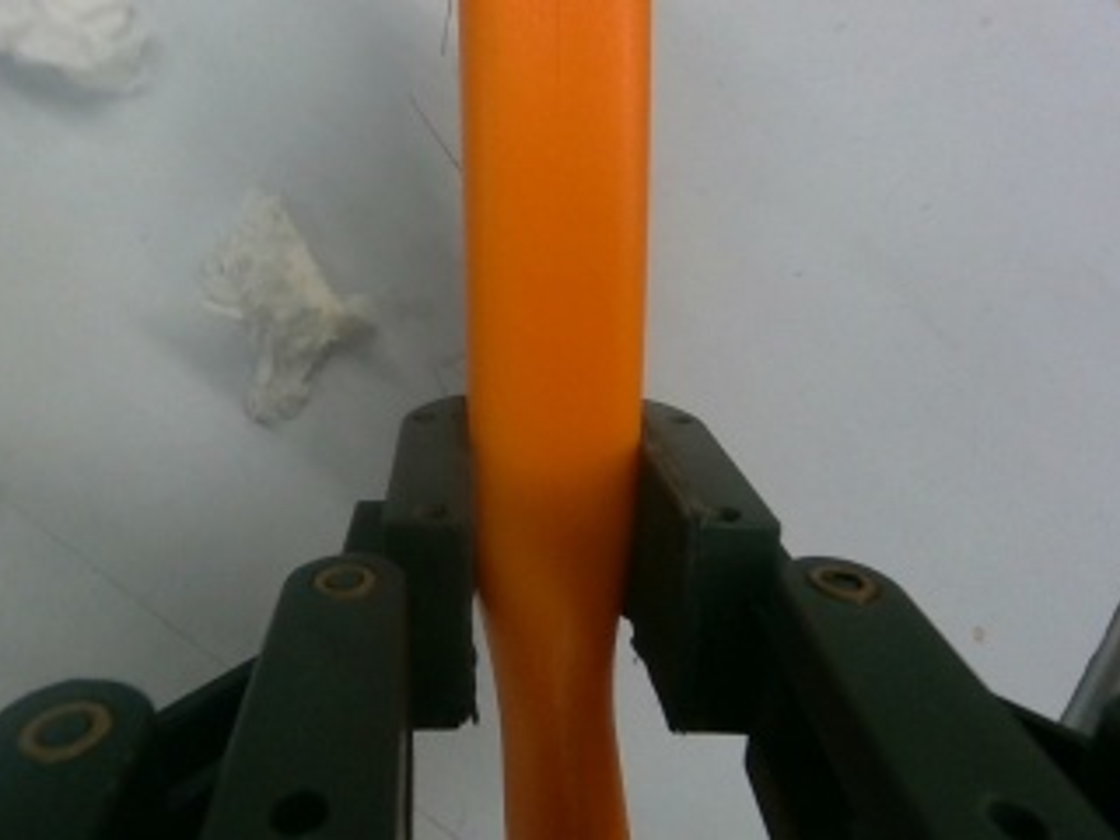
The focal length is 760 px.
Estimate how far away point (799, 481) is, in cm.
18.8
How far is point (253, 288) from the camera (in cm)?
16.7
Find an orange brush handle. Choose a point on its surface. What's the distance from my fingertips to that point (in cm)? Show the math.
Where the fingertips would meet: pixel (537, 477), depth ≈ 11.2 cm
Orange brush handle: pixel (554, 50), depth ≈ 8.0 cm
Forward = object depth − fingertip depth = 8.0 − 11.2 = -3.2 cm
Right of the fingertips ≈ -0.1 cm
Down from the fingertips ≈ -4.7 cm
Distance = √(forward² + right² + down²) = √((-3.2)² + (-0.1)² + (-4.7)²) = 5.7 cm
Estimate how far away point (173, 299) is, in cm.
16.4
